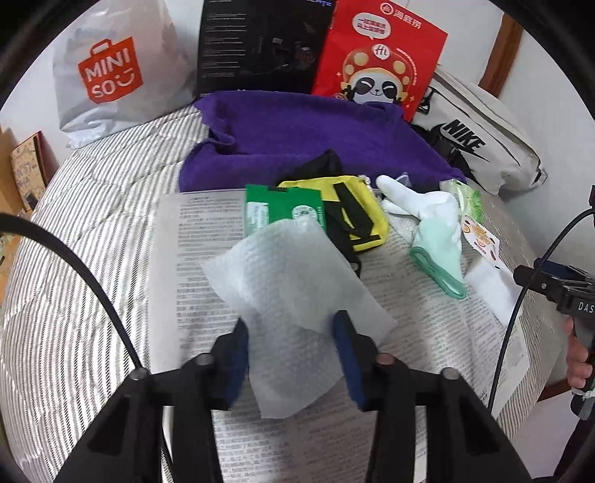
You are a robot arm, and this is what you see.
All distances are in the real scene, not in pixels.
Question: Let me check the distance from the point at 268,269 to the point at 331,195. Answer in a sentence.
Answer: distance from the point at 268,269 to the point at 331,195 is roughly 3.9 in

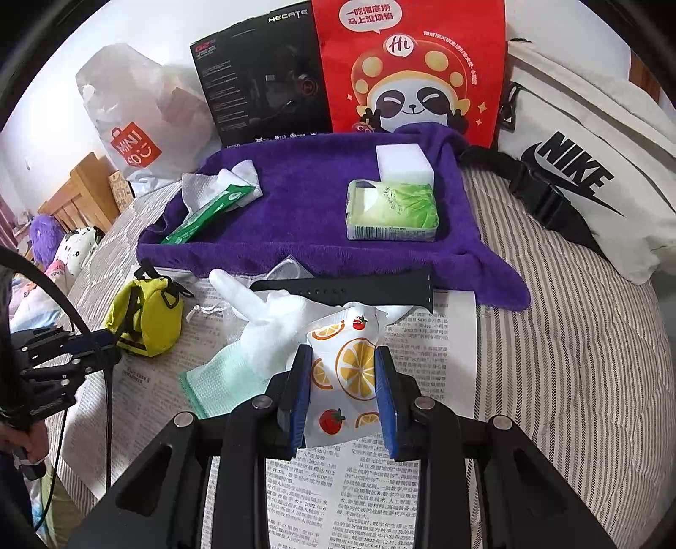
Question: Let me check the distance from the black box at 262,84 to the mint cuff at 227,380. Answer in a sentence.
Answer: distance from the black box at 262,84 to the mint cuff at 227,380 is roughly 15.0 in

